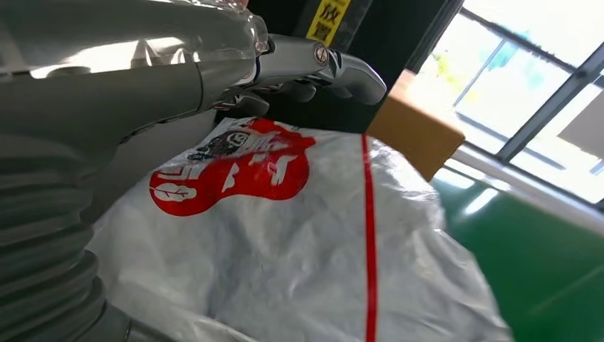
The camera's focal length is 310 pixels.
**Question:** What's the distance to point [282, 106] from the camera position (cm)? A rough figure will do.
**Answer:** 29 centimeters

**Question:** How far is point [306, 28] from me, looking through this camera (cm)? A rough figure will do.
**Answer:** 25 centimeters

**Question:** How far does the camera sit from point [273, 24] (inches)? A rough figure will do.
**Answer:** 10 inches

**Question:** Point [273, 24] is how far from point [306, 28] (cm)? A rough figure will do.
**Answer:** 3 centimeters

